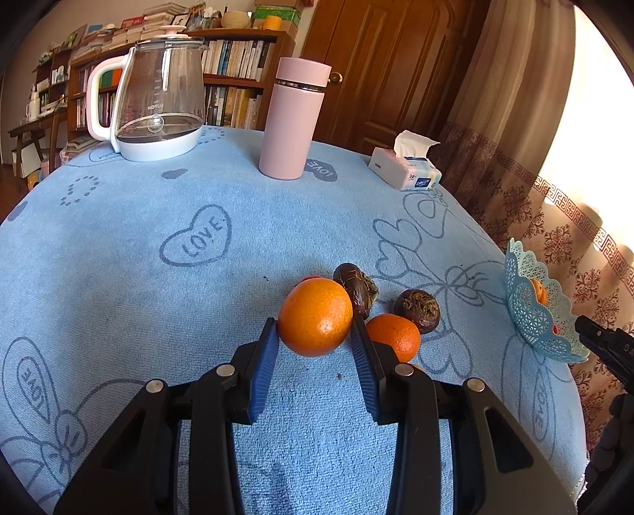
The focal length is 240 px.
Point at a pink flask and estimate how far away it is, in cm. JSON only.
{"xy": [302, 79], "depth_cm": 21.6}
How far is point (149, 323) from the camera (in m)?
0.12
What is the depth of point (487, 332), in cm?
19.8
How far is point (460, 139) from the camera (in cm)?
78.6
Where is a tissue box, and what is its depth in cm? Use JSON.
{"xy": [403, 174], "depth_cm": 37.3}
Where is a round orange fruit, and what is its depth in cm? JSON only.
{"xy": [316, 313], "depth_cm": 10.6}
